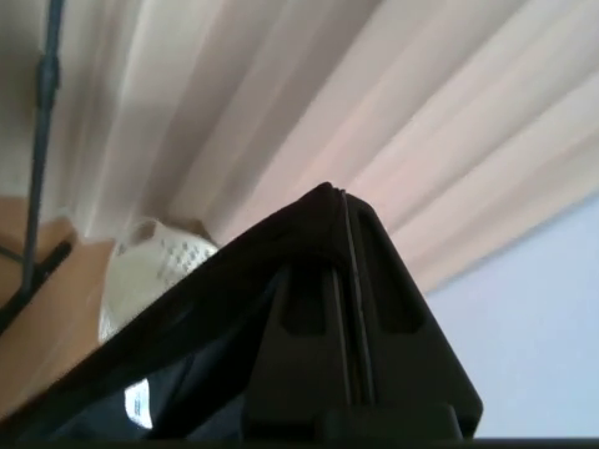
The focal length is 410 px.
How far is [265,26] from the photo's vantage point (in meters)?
0.763

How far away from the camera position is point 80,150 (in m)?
1.171

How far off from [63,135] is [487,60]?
1043 mm

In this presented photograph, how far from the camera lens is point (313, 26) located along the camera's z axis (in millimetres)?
768

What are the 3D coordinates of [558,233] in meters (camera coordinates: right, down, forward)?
(0.575, 0.021, 0.894)

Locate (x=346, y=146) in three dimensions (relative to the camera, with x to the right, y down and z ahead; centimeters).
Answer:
(10.6, -17.7, 92.8)

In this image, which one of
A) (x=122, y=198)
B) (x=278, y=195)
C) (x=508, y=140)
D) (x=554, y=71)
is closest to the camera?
(x=554, y=71)

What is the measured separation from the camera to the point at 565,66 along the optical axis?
0.702 metres

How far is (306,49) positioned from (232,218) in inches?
20.84

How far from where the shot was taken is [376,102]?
0.833m

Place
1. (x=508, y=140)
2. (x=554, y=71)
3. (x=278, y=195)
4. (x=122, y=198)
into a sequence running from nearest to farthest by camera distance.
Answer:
(x=554, y=71) → (x=508, y=140) → (x=278, y=195) → (x=122, y=198)

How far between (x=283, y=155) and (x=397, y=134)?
0.871 ft

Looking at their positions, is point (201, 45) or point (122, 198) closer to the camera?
point (201, 45)

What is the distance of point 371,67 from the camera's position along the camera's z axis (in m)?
0.780

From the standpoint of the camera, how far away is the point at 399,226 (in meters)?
1.045

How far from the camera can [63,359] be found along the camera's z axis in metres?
1.148

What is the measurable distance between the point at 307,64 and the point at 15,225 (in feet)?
3.525

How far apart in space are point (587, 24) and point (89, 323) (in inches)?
55.07

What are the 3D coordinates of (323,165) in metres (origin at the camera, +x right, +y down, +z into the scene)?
(0.059, -0.142, 0.984)

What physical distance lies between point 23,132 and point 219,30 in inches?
27.55

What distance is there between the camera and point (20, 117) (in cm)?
110.9

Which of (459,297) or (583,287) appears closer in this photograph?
(583,287)

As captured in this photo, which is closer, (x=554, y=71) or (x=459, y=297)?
(x=554, y=71)
